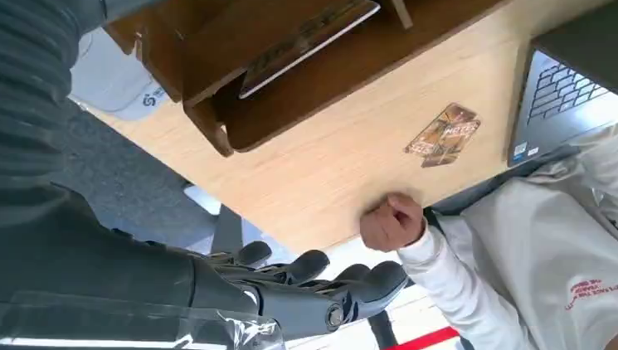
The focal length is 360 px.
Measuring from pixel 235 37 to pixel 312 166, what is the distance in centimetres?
27.5

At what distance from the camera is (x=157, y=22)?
178mm

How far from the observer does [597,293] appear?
77.8 cm

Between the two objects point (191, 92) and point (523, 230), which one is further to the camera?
point (523, 230)

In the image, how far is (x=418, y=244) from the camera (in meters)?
0.607

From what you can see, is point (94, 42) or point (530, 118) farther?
point (530, 118)

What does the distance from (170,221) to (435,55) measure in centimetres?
171.2

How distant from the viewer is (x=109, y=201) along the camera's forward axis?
1552mm

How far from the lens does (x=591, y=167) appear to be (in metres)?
0.795

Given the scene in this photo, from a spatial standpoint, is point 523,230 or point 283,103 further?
point 523,230

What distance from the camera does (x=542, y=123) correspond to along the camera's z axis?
0.482 metres

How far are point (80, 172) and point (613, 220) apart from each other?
65.75 inches

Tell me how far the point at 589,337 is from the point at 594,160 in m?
0.389

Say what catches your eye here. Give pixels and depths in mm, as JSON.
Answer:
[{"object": "small logo", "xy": [149, 101], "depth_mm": 270}, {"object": "card", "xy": [308, 35], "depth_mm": 140}]

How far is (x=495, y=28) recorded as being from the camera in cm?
33.7

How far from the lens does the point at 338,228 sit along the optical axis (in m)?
0.599

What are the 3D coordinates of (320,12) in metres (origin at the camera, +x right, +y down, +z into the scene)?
(0.005, -0.068, 0.150)

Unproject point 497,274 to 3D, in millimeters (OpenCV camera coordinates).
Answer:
(446, 235, 843)
